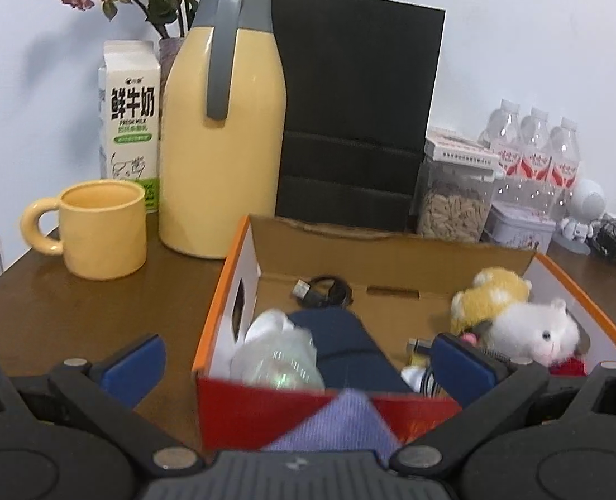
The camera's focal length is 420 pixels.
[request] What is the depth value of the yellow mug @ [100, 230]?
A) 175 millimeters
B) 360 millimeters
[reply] B
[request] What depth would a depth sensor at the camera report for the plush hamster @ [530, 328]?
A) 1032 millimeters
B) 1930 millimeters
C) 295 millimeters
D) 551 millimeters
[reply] C
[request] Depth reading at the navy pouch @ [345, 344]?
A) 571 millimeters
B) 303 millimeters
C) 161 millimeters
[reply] B
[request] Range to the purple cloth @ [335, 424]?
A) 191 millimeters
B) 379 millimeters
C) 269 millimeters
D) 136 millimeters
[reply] A
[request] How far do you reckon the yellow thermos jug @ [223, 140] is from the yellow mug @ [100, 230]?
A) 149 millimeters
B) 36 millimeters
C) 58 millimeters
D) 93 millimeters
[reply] A
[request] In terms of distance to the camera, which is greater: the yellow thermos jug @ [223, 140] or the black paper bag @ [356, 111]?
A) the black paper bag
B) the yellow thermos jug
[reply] A
